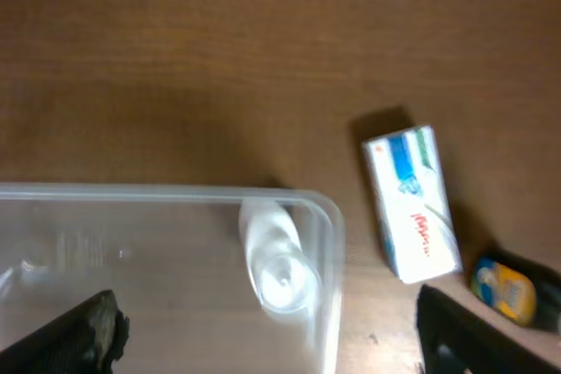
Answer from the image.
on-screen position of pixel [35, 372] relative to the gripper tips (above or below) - below
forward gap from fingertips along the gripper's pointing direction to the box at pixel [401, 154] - 183 mm
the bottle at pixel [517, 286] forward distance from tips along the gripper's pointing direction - 130 mm
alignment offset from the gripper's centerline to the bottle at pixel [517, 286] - 201 mm to the right, 105 mm down
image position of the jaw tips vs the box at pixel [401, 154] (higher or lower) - lower
